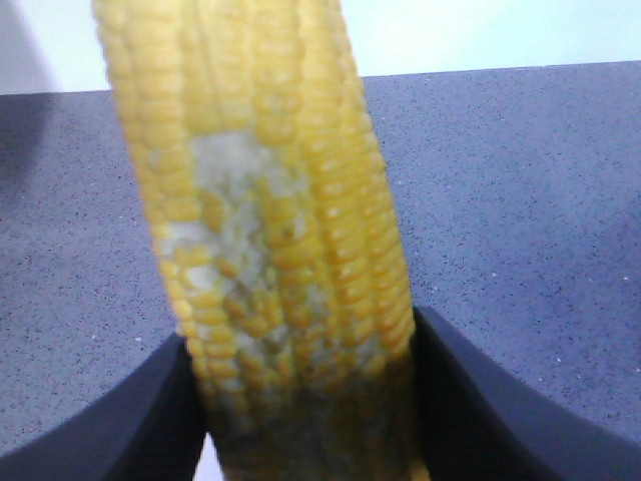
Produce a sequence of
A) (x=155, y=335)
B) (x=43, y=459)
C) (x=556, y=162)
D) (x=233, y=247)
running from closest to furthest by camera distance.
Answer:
(x=43, y=459)
(x=233, y=247)
(x=155, y=335)
(x=556, y=162)

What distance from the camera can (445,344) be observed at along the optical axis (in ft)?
0.324

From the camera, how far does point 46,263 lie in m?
0.470

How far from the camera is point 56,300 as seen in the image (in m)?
0.450

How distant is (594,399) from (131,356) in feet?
1.223

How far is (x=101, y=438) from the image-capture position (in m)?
0.072

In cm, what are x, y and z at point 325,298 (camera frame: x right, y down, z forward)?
(0.3, 1.5, 9.4)

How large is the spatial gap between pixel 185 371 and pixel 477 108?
51.7 cm

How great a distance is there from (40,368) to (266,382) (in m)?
0.398

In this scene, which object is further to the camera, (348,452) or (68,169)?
(68,169)

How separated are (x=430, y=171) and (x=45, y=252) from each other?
385mm

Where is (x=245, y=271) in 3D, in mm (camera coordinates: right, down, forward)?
(-12, 9, 91)

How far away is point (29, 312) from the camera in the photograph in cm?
44.5

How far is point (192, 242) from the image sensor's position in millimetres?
90

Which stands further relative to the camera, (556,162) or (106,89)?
(106,89)

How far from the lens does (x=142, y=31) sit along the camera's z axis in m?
0.082

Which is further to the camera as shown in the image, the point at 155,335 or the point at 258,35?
the point at 155,335

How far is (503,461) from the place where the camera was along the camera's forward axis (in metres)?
0.071

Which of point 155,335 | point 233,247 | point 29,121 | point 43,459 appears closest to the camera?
point 43,459

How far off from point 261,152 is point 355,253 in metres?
0.026

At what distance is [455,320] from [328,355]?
35.4 cm

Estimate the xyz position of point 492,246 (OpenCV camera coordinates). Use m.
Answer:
(0.166, 0.022, 0.459)

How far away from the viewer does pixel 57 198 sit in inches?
19.97
